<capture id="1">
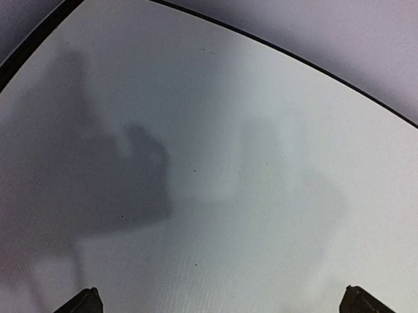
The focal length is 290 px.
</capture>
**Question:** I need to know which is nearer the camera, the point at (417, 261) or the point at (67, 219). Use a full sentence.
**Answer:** Checking the point at (417, 261) against the point at (67, 219), the one with less depth is the point at (67, 219).

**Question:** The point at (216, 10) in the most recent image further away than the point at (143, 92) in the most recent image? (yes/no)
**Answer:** yes

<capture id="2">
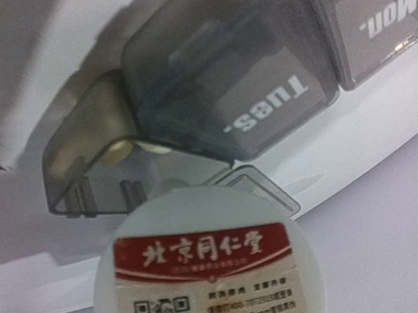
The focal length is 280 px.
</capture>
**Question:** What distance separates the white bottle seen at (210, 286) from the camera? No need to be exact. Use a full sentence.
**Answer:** In this image, the depth of the white bottle seen at (210, 286) is roughly 56 millimetres.

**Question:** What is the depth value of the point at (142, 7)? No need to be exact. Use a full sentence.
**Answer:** The photo places the point at (142, 7) at a depth of 42 millimetres.

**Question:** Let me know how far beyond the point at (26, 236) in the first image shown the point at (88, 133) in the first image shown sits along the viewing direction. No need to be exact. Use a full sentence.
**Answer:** The point at (88, 133) in the first image shown is farther from the camera than the point at (26, 236) in the first image shown by 62 millimetres.

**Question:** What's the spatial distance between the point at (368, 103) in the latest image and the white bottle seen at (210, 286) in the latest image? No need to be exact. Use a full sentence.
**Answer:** The distance separating the point at (368, 103) in the latest image and the white bottle seen at (210, 286) in the latest image is roughly 131 millimetres.

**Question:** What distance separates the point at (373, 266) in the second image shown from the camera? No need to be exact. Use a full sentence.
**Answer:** The point at (373, 266) in the second image shown has a depth from the camera of 443 millimetres.

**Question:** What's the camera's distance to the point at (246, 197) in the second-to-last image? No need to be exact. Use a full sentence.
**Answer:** The z-distance from the camera to the point at (246, 197) in the second-to-last image is 289 millimetres.

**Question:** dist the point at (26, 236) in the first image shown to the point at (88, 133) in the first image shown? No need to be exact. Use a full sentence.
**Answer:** The distance separating the point at (26, 236) in the first image shown and the point at (88, 133) in the first image shown is roughly 117 millimetres.

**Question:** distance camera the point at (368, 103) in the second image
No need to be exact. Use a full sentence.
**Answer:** The estimated depth of the point at (368, 103) in the second image from the camera is 134 millimetres.

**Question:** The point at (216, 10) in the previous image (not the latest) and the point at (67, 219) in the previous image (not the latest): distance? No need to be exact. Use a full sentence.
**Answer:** The straight-line distance between the point at (216, 10) in the previous image (not the latest) and the point at (67, 219) in the previous image (not the latest) is 379 millimetres.

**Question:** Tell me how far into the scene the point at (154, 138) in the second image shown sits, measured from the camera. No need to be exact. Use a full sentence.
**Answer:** Seen from the camera, the point at (154, 138) in the second image shown lies at a depth of 42 millimetres.

